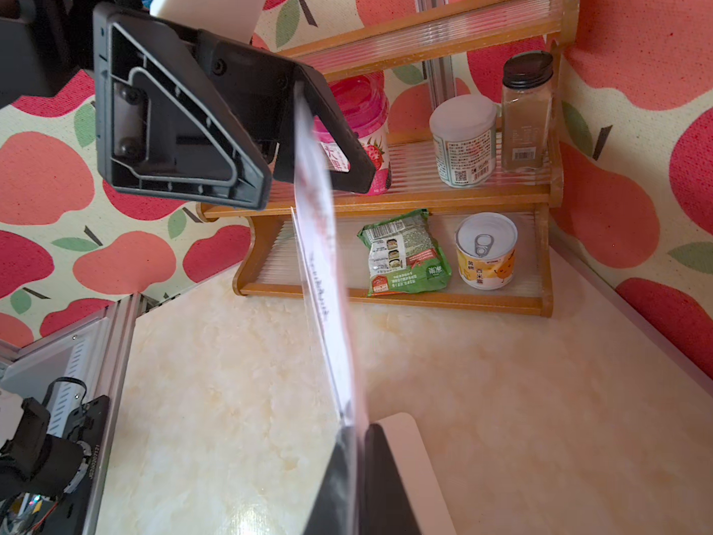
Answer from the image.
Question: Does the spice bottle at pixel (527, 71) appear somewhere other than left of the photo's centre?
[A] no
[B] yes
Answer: B

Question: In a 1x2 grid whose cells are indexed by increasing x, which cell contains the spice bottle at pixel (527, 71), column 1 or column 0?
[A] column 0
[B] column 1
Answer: B

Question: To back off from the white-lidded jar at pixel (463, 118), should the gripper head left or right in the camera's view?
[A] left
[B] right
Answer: A

